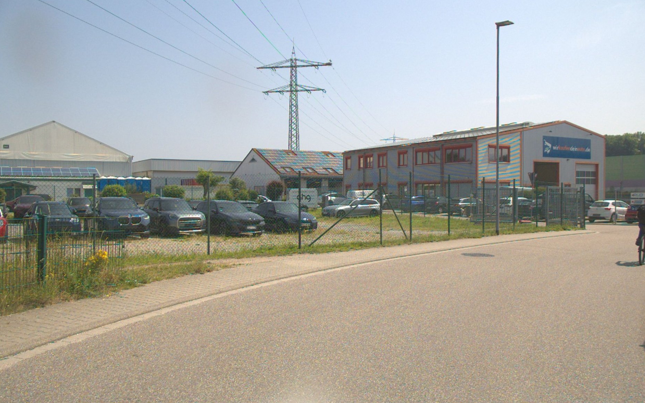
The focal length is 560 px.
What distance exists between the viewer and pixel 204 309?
7460mm

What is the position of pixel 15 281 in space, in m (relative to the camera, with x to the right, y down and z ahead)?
(-4.10, 1.02, 7.50)

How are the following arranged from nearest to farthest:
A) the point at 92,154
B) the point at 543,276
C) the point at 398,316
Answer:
the point at 398,316
the point at 543,276
the point at 92,154

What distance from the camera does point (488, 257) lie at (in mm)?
14030

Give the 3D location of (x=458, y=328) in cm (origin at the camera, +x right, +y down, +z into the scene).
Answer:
(164, 145, 675)

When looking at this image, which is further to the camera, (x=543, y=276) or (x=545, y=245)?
(x=545, y=245)

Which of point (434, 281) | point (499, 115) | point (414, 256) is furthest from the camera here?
point (499, 115)

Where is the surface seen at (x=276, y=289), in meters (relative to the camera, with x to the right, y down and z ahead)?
(-0.74, 1.35, 9.04)

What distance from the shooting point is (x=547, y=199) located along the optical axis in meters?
24.7

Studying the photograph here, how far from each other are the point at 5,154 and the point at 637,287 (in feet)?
259

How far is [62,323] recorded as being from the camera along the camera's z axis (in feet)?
20.6

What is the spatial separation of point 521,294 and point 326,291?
320 centimetres

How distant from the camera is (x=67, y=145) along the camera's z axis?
77.1 m

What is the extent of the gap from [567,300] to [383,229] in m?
22.1

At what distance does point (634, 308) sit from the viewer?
8.17 m

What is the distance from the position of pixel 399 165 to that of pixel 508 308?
54.6 meters

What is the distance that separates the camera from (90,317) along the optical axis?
21.8 ft

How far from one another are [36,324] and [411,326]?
168 inches

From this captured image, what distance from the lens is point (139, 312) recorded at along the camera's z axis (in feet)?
22.7

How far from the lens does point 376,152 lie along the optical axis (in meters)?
65.2

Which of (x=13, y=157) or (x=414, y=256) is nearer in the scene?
(x=414, y=256)

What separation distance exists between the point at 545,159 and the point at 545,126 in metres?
3.24

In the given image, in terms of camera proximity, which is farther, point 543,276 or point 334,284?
point 543,276
